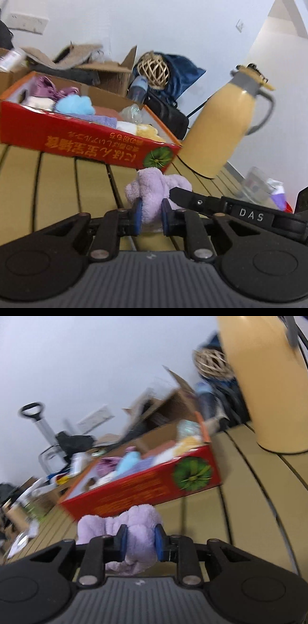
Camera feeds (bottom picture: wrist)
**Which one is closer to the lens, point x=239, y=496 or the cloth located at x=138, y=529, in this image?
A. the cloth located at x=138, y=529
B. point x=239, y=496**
A

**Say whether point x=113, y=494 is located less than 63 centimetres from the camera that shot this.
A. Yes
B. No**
A

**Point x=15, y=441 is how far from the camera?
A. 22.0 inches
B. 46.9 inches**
B

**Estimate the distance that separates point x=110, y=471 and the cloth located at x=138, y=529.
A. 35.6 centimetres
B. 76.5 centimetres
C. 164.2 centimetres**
A

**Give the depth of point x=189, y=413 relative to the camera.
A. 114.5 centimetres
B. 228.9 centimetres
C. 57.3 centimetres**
C

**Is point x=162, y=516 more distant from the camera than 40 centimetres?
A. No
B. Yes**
A

